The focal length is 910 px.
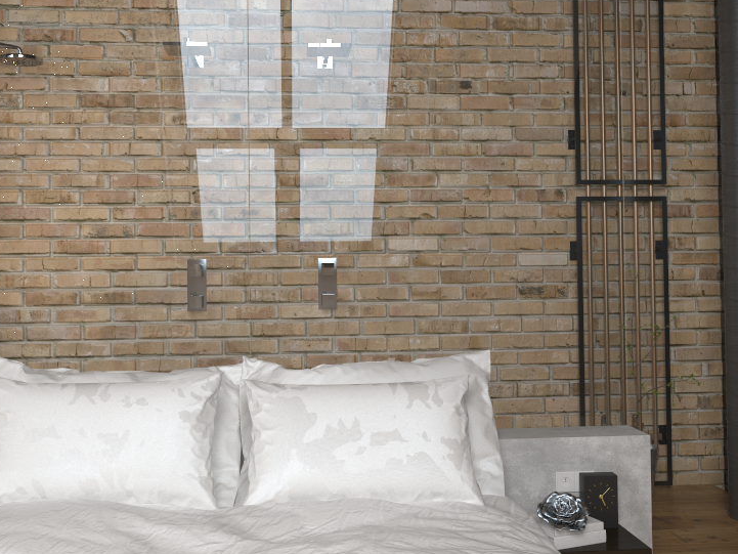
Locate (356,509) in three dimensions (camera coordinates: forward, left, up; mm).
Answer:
(2596, 35, -658)

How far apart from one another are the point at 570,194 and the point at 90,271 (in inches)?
70.6

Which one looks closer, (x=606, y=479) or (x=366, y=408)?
(x=366, y=408)

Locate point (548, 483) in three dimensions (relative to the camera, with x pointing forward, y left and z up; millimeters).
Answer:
(3208, -627, -723)

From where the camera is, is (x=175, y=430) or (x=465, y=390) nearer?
(x=175, y=430)

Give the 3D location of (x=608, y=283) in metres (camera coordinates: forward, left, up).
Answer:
(3.44, -0.90, -0.02)

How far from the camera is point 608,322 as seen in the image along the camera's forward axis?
3.44 metres

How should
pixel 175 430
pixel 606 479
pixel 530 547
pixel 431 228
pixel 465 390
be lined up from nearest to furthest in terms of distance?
pixel 530 547 < pixel 175 430 < pixel 465 390 < pixel 606 479 < pixel 431 228

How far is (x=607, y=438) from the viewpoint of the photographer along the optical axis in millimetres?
3227

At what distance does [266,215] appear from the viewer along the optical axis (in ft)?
10.9

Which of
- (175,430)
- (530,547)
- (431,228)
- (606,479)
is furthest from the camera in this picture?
(431,228)

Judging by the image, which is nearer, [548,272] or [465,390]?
[465,390]

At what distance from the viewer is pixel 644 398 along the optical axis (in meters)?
4.46

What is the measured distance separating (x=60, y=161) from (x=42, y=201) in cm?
16

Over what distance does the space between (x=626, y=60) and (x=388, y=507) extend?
9.10 feet

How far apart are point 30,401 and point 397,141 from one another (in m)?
1.56

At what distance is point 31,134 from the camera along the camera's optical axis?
127 inches

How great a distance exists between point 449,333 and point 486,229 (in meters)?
0.41

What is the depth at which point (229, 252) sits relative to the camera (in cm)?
331

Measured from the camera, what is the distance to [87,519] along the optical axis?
2443 mm

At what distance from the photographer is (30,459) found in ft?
8.65

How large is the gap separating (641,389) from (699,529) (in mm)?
822

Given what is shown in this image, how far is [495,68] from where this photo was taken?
3392 millimetres
